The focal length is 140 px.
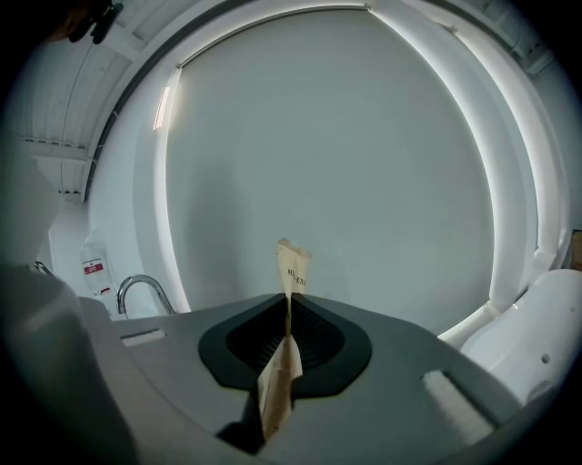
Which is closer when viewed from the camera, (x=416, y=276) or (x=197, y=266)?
(x=416, y=276)

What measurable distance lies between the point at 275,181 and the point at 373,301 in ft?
1.66

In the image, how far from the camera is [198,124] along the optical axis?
1.538 feet

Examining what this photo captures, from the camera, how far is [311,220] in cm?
40.6

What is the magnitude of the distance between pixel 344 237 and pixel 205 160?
0.59m

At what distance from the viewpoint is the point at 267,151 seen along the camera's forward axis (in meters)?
0.42

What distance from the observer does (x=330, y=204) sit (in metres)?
0.39

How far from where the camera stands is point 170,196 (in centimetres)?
51.8

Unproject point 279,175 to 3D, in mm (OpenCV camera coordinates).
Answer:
(-39, -169, 415)

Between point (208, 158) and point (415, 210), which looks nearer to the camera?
point (415, 210)

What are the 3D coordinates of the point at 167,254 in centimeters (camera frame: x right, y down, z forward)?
(-58.3, 12.0, 51.0)

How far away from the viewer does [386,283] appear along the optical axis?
37.2 centimetres

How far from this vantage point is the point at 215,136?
0.45 m

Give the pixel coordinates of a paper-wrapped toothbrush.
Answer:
[292, 272]

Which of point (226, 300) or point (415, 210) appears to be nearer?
point (415, 210)

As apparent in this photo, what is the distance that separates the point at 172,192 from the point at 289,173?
1.858 feet

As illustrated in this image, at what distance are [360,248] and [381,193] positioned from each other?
176 millimetres

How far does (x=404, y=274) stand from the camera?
0.36 meters
